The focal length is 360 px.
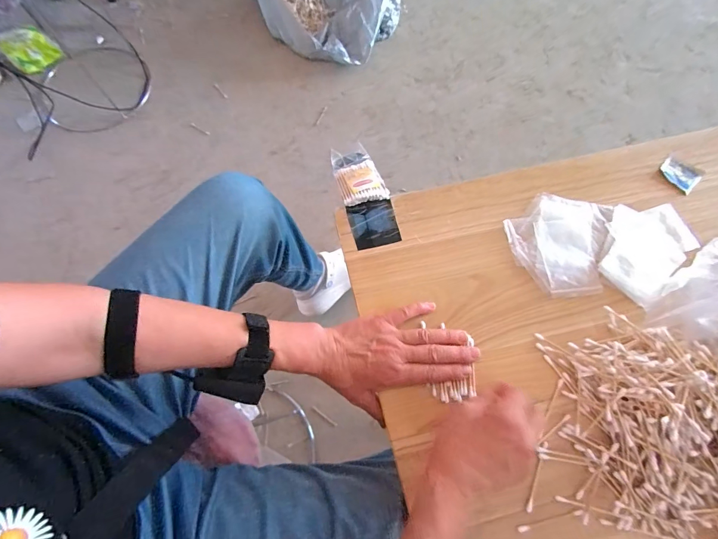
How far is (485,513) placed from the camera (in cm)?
36.5

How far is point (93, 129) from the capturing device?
1.13 metres

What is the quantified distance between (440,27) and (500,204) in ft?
3.78

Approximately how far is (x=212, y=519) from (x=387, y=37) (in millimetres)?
1426

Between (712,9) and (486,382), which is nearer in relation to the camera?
(486,382)

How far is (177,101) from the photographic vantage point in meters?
1.20

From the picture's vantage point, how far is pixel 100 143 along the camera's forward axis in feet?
3.62

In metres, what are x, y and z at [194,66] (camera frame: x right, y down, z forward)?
(-0.576, -0.709, 1.245)

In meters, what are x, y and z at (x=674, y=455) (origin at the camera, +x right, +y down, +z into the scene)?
(0.311, 0.183, 0.352)

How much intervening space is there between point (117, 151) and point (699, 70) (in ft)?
6.33

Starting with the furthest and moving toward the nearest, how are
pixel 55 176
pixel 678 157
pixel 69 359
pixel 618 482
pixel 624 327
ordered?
1. pixel 55 176
2. pixel 678 157
3. pixel 624 327
4. pixel 618 482
5. pixel 69 359

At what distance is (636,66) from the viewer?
4.057ft

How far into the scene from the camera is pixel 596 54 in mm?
1260

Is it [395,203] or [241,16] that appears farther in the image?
[241,16]

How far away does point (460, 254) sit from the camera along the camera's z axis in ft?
1.52

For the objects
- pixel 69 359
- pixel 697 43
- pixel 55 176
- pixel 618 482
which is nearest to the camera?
pixel 69 359

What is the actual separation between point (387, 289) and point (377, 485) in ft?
0.73

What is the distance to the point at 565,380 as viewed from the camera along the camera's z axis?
0.41m

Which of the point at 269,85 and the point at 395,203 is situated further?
the point at 269,85

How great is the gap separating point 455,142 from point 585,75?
0.56 meters

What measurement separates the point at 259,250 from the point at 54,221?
0.95 meters

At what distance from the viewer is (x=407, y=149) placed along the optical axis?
1118 mm

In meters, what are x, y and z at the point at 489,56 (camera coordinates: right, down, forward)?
(0.457, -0.742, 1.245)
